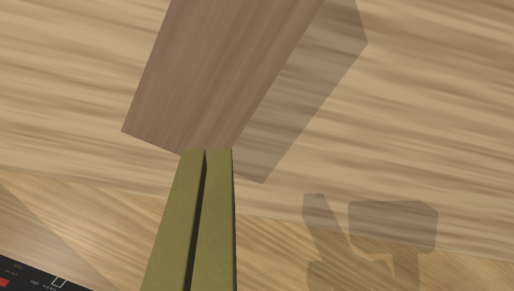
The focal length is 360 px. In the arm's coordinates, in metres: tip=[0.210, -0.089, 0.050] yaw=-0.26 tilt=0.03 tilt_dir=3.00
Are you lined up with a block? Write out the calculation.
Block: at (213, 70)
Going straight down, the gripper lands at: (227, 76)
Gap right in the picture ≈ -0.005 m
Gap up in the picture ≈ 0.002 m
Picture right, in the arm's axes = (cos(yaw), sin(yaw)) = (cos(-0.26), sin(-0.26)) = (0.966, -0.257)
Picture up, in the arm's axes = (-sin(yaw), cos(yaw)) = (0.257, 0.966)
Move = gap right × picture right + gap up × picture up = -0.005 × (0.966, -0.257) + 0.002 × (0.257, 0.966) = (-0.004, 0.003) m
Goal = tip + move = (0.210, -0.089) + (-0.004, 0.003) = (0.206, -0.086) m
Distance to move = √((-0.004)² + 0.003²) = 0.005 m
Lined up (within 0.02 m)? 0.005 < 0.02, so yes
